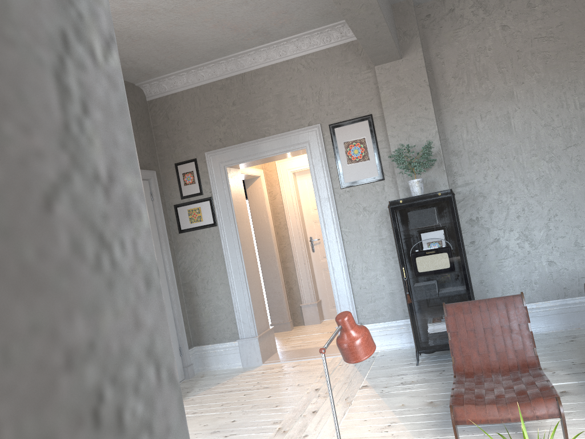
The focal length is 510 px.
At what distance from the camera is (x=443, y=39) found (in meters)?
4.88

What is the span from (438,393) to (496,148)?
2.36 m

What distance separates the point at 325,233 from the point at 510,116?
2.12m

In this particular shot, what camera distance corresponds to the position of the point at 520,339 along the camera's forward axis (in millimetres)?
3098

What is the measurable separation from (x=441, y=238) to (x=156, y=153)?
132 inches

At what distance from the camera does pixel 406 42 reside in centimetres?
478

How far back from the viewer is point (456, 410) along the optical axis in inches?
96.9

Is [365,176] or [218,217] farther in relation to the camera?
[218,217]

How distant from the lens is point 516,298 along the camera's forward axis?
3.19 m

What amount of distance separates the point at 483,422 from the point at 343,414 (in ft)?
4.68

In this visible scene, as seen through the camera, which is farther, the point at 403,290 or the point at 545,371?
the point at 403,290

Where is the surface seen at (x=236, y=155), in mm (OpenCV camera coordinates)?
(-843, -699, 5501)

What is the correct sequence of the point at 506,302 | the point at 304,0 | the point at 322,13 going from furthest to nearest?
the point at 322,13, the point at 304,0, the point at 506,302

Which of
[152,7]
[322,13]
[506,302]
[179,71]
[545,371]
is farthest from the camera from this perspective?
[179,71]

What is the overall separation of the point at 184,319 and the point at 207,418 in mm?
1749

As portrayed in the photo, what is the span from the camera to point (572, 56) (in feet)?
15.0

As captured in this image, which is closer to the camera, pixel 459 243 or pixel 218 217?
pixel 459 243

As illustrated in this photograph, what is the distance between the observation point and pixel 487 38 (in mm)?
4766

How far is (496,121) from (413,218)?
1.30 m

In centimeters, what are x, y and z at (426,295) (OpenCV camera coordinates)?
(98, 66, 440)

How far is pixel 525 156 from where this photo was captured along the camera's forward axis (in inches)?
186

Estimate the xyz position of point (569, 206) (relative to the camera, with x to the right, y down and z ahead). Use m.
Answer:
(2.33, -0.12, 4.63)

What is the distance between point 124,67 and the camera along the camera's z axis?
5105 millimetres
